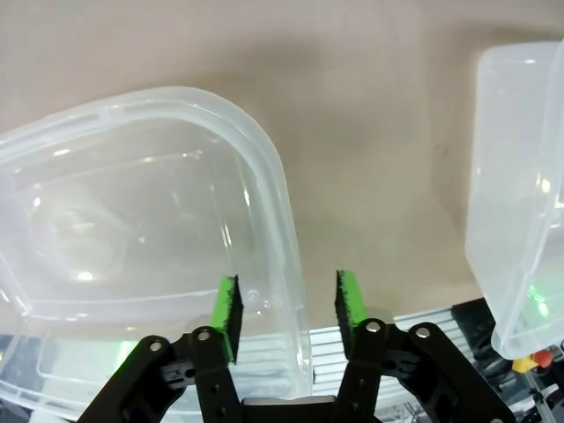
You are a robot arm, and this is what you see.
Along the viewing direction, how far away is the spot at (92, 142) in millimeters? 174mm
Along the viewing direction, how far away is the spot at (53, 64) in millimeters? 148mm
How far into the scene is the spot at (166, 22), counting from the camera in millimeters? 145mm
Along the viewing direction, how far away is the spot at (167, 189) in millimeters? 193mm
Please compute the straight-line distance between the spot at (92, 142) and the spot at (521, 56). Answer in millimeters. 293mm
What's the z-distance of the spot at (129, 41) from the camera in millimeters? 149mm
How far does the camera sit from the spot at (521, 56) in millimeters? 155mm
